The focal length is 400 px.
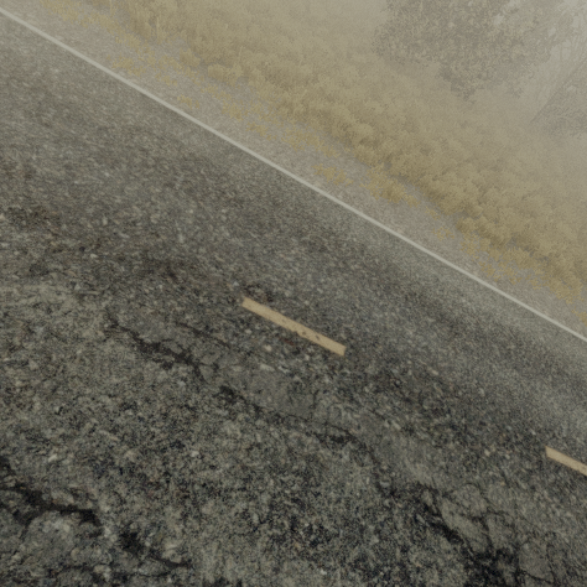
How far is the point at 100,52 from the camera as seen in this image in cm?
800

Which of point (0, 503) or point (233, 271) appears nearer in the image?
point (0, 503)

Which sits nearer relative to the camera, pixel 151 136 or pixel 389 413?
pixel 389 413

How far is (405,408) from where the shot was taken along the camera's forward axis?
16.9 feet

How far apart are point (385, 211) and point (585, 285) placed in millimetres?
6611

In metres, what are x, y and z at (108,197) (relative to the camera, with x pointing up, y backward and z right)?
(1.23, -5.32, -2.43)

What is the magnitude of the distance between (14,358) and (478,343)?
6.57m

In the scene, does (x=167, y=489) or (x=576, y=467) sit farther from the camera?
(x=576, y=467)

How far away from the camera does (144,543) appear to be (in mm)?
3138

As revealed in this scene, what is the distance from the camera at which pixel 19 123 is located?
5.51m

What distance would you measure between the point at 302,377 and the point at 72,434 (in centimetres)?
249

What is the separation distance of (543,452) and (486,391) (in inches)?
44.9

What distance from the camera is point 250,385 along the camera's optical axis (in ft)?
14.5

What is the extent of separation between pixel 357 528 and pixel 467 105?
17.8 m

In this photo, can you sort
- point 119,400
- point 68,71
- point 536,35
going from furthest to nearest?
1. point 536,35
2. point 68,71
3. point 119,400

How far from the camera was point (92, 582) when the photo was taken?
9.41ft

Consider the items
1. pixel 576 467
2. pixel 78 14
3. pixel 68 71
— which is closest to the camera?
pixel 576 467

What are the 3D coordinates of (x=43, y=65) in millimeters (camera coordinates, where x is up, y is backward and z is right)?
(3614, -6643, -3990)

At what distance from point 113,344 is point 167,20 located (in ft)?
28.7

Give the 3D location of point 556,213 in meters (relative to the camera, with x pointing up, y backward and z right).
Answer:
(2.55, -13.27, 8.62)

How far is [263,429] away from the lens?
4.15m

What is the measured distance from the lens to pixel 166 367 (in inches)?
163

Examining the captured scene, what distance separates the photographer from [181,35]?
9931mm
